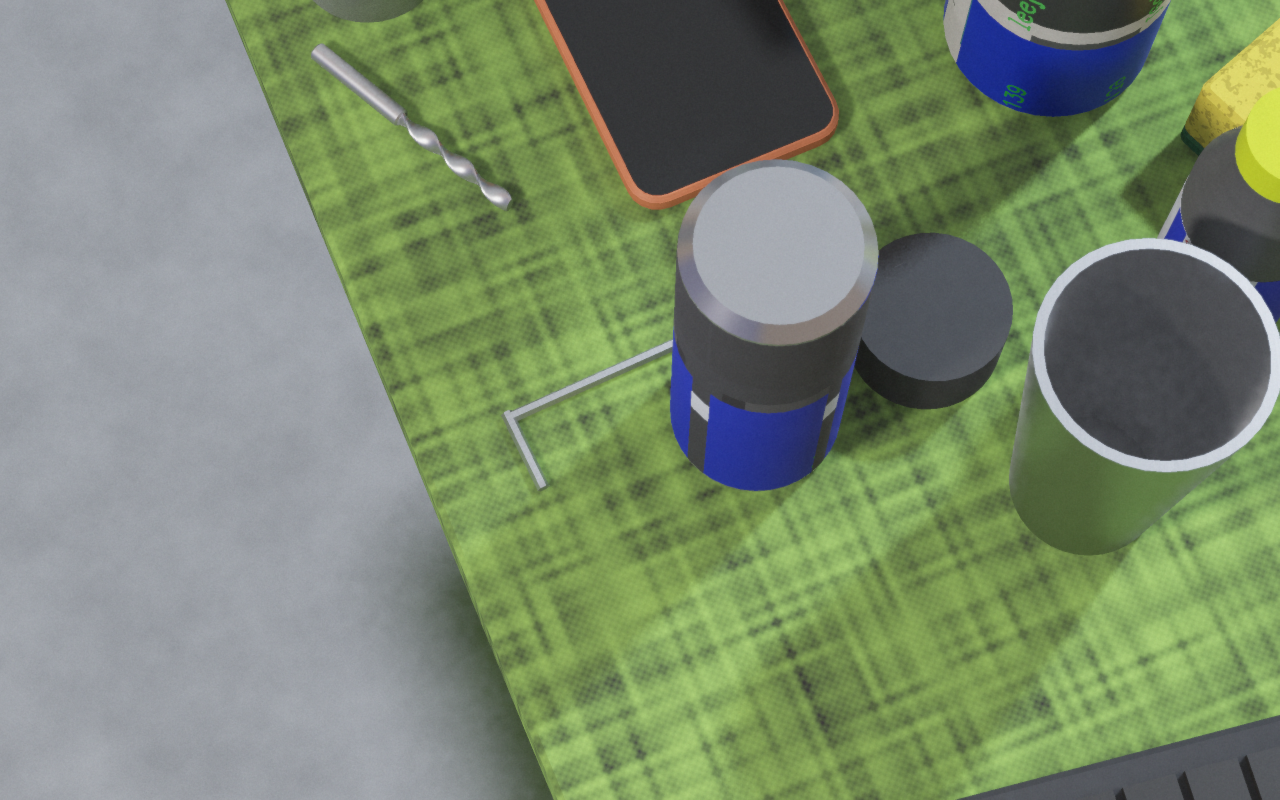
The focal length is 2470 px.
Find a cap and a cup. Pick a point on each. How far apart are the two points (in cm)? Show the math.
Cap: at (933, 321), depth ≈ 75.4 cm
Cup: at (1138, 389), depth ≈ 74.1 cm
Gap across the image ≈ 6.4 cm
Depth gap = 75.4 − 74.1 = 1.3 cm
Straight-line distance = √(gap across the image² + depth gap²) = √(6.4² + 1.3²) = 6.5 cm
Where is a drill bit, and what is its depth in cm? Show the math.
Pixel: (402, 119)
Edges: (314, 48), (510, 205)
Size in the image = √((510 − 314)² + (205 − 48)²) = 251 px
Real size ≈ 8.5 cm
Depth = focal length × real size ÷ size in the image = 2470 × 8.5 ÷ 251 = 83.6 cm
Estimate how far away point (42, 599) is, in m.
1.43
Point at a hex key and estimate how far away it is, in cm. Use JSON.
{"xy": [565, 394], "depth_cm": 77.0}
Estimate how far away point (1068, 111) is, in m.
0.80
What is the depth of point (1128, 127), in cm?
80.6
